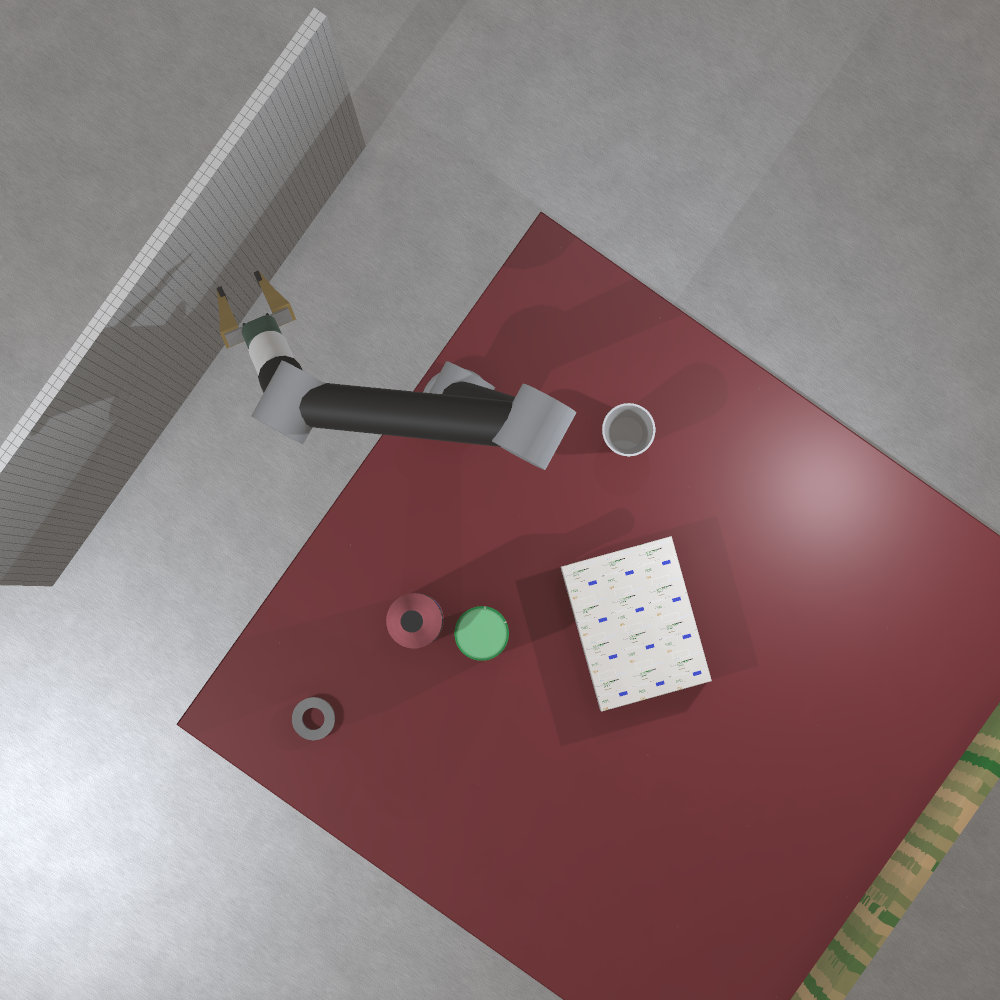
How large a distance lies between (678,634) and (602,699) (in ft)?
0.46

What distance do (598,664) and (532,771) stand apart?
191 mm

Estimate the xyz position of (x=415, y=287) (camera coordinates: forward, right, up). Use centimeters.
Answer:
(573.9, -14.4, 36.3)

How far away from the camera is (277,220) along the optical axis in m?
5.32

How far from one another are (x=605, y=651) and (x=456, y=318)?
115.1cm

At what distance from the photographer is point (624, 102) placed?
18.858 feet

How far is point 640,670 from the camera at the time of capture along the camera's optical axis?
473.6 centimetres

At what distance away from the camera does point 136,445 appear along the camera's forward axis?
18.144 ft

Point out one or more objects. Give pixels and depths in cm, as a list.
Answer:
- bottle [414, 620]: 450.2 cm

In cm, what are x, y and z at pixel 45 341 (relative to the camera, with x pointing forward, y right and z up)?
(573.6, -77.5, 27.0)

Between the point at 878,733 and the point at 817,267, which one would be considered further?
the point at 817,267

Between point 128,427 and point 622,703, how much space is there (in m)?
1.02

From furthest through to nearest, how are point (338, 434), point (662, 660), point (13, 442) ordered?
point (338, 434) → point (662, 660) → point (13, 442)

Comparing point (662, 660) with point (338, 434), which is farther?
point (338, 434)

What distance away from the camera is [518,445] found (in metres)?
4.26

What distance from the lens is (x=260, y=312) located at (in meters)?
5.74

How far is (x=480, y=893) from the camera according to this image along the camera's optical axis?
4791 millimetres

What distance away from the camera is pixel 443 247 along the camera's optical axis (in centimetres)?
574.1
